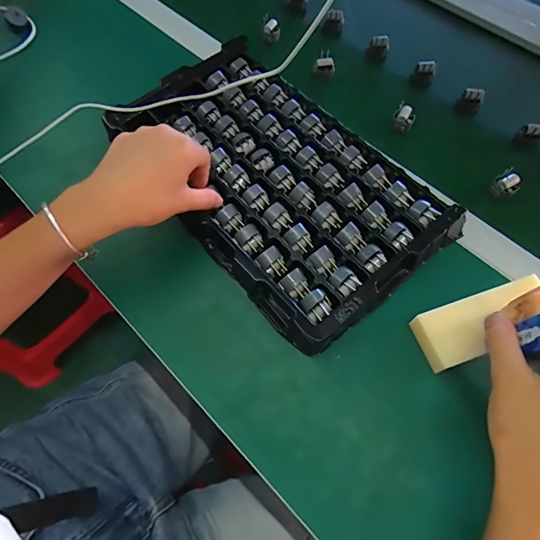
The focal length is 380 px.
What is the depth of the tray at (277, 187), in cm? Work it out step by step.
Opposite edges: (181, 66), (389, 297)
True span ≈ 33.9 cm
Span in pixels = √((389 − 181)² + (297 − 66)²) = 311 px
Depth = focal length × true span / span in pixels = 380 × 33.9 / 311 = 41.4 cm
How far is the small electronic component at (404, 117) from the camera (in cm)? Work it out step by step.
Opposite edges: (411, 106), (396, 130)
True span ≈ 3.6 cm
Span in pixels = √((411 − 396)² + (130 − 106)²) = 28 px
Depth = focal length × true span / span in pixels = 380 × 3.6 / 28 = 48.9 cm
